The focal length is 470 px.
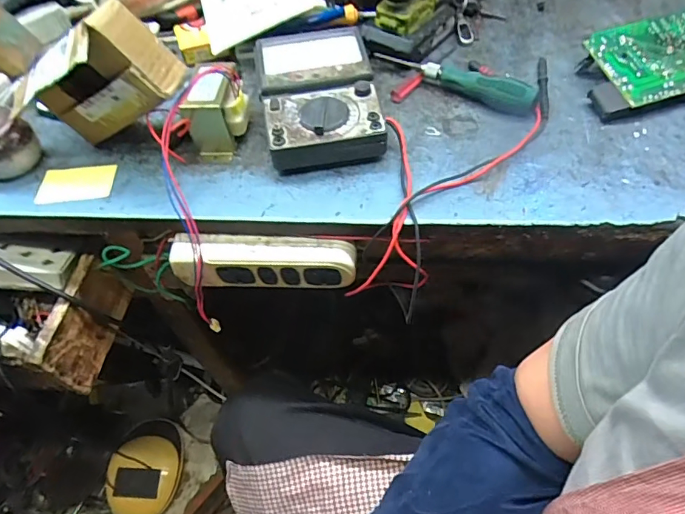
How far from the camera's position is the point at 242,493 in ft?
1.77

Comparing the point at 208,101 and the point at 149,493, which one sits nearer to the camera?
the point at 208,101

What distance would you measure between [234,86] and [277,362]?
29.13 inches

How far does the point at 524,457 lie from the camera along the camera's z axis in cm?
32.4

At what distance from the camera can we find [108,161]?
47.0 cm

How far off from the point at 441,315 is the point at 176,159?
2.591 ft

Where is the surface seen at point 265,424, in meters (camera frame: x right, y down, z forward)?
(-0.087, 0.188, 0.529)

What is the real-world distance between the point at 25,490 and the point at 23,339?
0.68m

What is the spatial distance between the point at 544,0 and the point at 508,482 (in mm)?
590

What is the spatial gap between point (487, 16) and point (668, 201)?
13.49 inches

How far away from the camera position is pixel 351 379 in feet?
3.61

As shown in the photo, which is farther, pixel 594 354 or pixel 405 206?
pixel 405 206

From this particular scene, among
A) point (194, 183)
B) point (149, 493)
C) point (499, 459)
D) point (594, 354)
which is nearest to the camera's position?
point (594, 354)

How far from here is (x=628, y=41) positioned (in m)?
0.49

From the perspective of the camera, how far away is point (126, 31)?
0.40 meters

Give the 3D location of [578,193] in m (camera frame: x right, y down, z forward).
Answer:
(0.207, -0.056, 0.413)

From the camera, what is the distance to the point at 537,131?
0.46 m

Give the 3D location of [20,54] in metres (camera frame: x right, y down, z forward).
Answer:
(-0.363, -0.228, 0.530)

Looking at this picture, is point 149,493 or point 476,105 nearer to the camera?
point 476,105

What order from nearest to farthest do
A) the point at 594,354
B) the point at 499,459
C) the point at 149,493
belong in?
the point at 594,354
the point at 499,459
the point at 149,493

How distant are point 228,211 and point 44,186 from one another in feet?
0.63

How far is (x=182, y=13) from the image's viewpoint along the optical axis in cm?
60.2

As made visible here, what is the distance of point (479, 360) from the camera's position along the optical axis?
3.412ft
